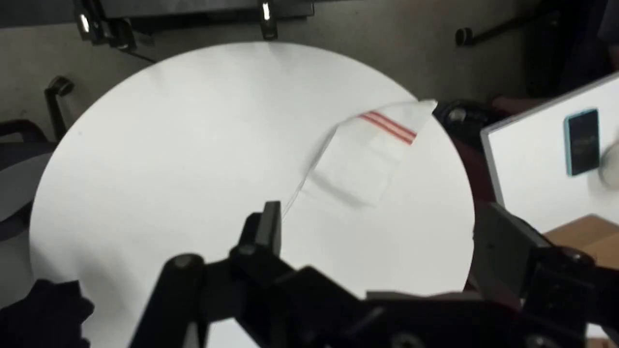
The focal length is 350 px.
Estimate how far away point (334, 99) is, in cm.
64.2
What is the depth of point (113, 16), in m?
0.428
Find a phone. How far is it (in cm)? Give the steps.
Pixel: (582, 141)
Opposite edges: (581, 111), (583, 173)
Size in pixels = √((583 − 581)² + (173 − 111)²) = 62 px
Actual size ≈ 13.4 cm
Distance from the camera = focal length × actual size / size in pixels = 350 × 13.4 / 62 = 75.6 cm
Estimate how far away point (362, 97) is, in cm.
64.8
